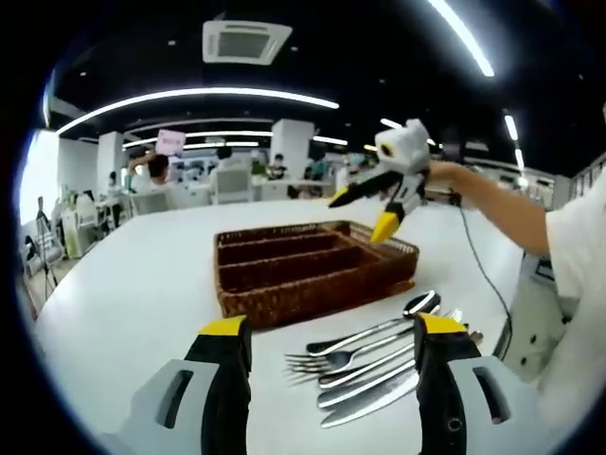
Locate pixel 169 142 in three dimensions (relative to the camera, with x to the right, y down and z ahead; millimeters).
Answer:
(-2062, -1238, 1932)

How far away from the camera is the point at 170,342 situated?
0.157 meters

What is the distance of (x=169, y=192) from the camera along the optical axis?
1.357 meters

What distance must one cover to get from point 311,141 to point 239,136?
1.766m

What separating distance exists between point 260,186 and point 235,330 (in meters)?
2.810

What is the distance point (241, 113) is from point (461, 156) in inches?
168.05

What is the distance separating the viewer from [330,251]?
34.8cm

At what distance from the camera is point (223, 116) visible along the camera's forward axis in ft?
11.468

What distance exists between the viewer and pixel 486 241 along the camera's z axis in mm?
587

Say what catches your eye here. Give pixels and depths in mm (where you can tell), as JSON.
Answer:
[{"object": "brown wicker basket", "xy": [284, 301], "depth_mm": 223}, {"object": "cable", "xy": [484, 274]}]

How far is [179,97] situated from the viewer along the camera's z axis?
98.28 inches

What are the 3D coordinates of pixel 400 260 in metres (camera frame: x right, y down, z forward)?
(0.132, 0.044, 0.317)

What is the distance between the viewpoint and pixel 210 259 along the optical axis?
1.246 ft

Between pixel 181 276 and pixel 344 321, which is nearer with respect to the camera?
pixel 344 321

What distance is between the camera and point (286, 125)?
3764mm

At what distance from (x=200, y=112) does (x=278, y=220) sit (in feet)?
14.608

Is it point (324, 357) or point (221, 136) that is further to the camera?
point (221, 136)

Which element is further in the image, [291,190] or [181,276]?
[291,190]
